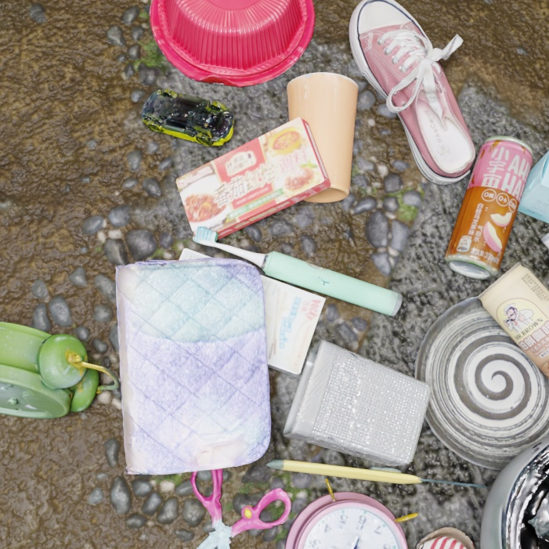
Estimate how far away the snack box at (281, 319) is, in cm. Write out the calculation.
Edge pixels: (179, 257), (322, 309)
Real size across the line of sight ≈ 15.5 cm
Size in pixels = sqrt((322 - 179)^2 + (309 - 257)^2) = 152 px
Focal length ≈ 720 px
Depth = focal length * real size / size in pixels = 720 * 15.5 / 152 = 73.4 cm
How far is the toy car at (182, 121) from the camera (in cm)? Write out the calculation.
Edge pixels: (142, 107), (233, 129)
Real size across the line of sight ≈ 10.3 cm
Size in pixels = sqrt((233 - 142)^2 + (129 - 107)^2) = 94 px
Depth = focal length * real size / size in pixels = 720 * 10.3 / 94 = 78.9 cm
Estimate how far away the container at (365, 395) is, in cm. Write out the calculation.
Edge pixels: (297, 386), (423, 424)
Real size across the line of sight ≈ 12.5 cm
Size in pixels = sqrt((423 - 297)^2 + (424 - 386)^2) = 132 px
Depth = focal length * real size / size in pixels = 720 * 12.5 / 132 = 68.2 cm
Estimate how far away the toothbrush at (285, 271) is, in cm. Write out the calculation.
Edge pixels: (193, 236), (400, 307)
Real size across the line of sight ≈ 22.4 cm
Size in pixels = sqrt((400 - 193)^2 + (307 - 236)^2) = 219 px
Depth = focal length * real size / size in pixels = 720 * 22.4 / 219 = 73.6 cm
